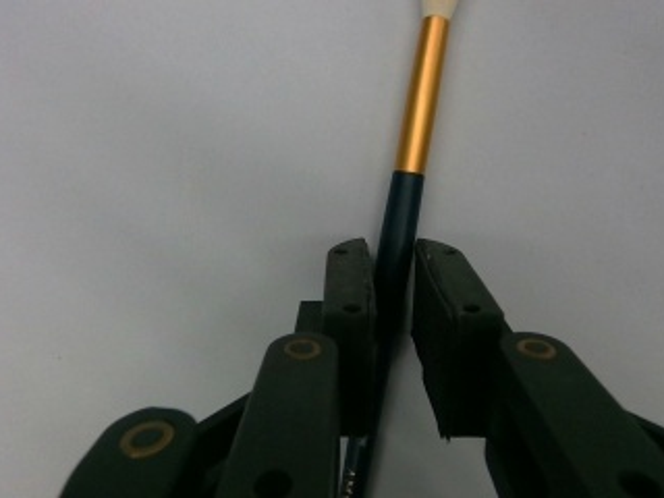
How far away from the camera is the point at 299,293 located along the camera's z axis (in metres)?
0.119

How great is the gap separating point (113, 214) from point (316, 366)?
0.271 feet

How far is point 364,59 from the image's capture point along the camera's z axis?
0.115 meters

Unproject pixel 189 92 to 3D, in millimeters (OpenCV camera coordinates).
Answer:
(-37, -41, 118)

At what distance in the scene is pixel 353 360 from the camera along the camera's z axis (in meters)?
0.076

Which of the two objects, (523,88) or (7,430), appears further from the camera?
(7,430)

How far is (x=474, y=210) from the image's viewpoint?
11.1 cm

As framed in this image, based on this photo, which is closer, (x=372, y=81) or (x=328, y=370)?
(x=328, y=370)

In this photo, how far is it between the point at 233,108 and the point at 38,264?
0.067m

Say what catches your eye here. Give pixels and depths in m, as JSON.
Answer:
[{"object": "paintbrush", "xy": [409, 156], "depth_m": 0.112}]

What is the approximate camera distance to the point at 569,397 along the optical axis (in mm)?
58

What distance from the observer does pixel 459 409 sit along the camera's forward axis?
7.8cm

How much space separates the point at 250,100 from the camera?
0.117 m

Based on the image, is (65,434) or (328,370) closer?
(328,370)

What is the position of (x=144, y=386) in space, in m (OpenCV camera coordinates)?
(-0.050, 0.037, 0.124)

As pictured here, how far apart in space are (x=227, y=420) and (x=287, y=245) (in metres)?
0.059

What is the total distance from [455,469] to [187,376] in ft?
0.252

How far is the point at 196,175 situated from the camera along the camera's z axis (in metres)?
0.119
